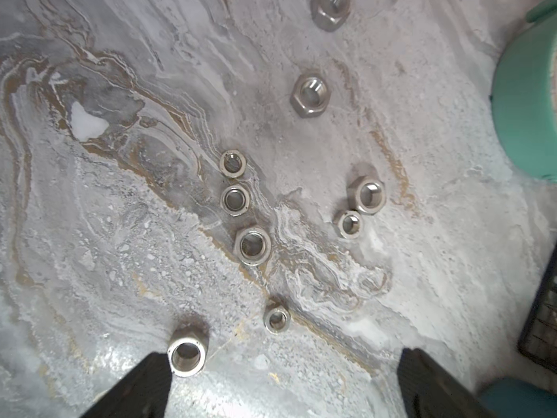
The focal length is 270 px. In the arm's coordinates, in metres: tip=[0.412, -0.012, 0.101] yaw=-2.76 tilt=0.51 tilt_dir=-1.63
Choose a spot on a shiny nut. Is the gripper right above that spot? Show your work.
Shiny nut: pixel (187, 347)
Spot straight below the gripper: (255, 287)
Gap right in the image ≈ -0.043 m
Gap up in the image ≈ -0.032 m
Image right, in the arm's axes = (cos(yaw), sin(yaw)) = (cos(-2.76), sin(-2.76)) = (-0.928, -0.372)
Image up, in the arm's axes = (-sin(yaw), cos(yaw)) = (0.372, -0.928)
Move = gap right * image right + gap up * image up = -0.043 * (-0.928, -0.372) + (-0.032) * (0.372, -0.928) = (0.028, 0.046) m
Goal = tip + move = (0.412, -0.012) + (0.028, 0.046) = (0.440, 0.034) m
Length of the move = sqrt(0.028^2 + 0.046^2) = 0.054 m
Lined up (within 0.02 m)? 0.054 >= 0.02, so no
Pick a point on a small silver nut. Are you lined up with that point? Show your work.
Small silver nut: pixel (329, 2)
Spot straight below the gripper: (255, 287)
Gap right in the image ≈ 0.048 m
Gap up in the image ≈ 0.176 m
Image right, in the arm's axes = (cos(yaw), sin(yaw)) = (cos(-2.76), sin(-2.76)) = (-0.928, -0.372)
Image up, in the arm's axes = (-sin(yaw), cos(yaw)) = (0.372, -0.928)
Move = gap right * image right + gap up * image up = 0.048 * (-0.928, -0.372) + 0.176 * (0.372, -0.928) = (0.021, -0.181) m
Goal = tip + move = (0.412, -0.012) + (0.021, -0.181) = (0.433, -0.193) m
Length of the move = sqrt(0.021^2 + (-0.181)^2) = 0.182 m
Lined up (within 0.02 m)? 0.182 >= 0.02, so no
